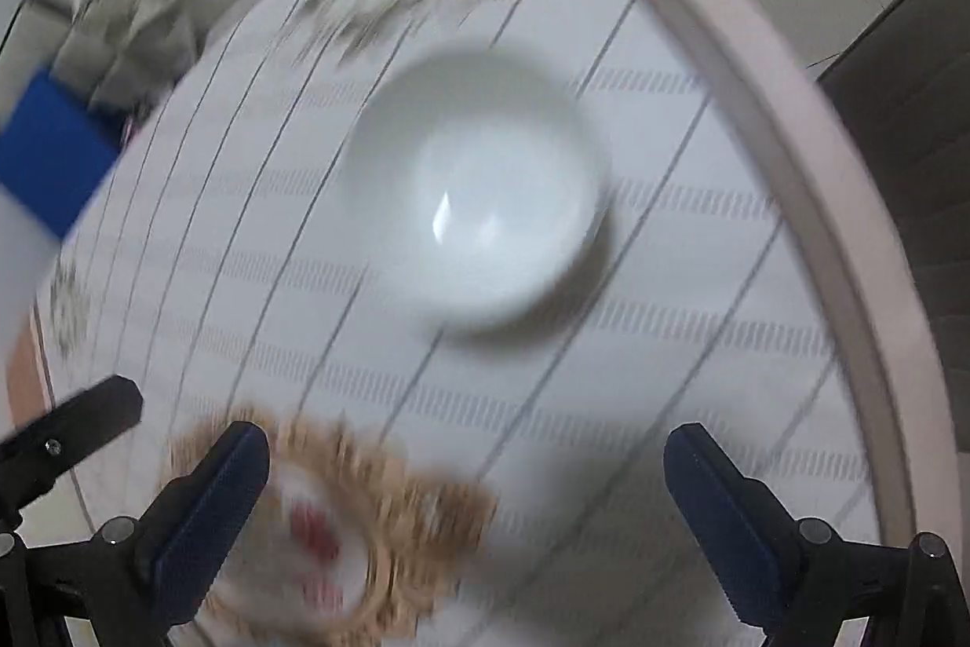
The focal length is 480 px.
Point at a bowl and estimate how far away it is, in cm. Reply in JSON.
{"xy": [475, 167], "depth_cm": 24.4}
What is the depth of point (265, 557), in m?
0.309
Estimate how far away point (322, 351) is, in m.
0.282
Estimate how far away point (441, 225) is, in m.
0.252
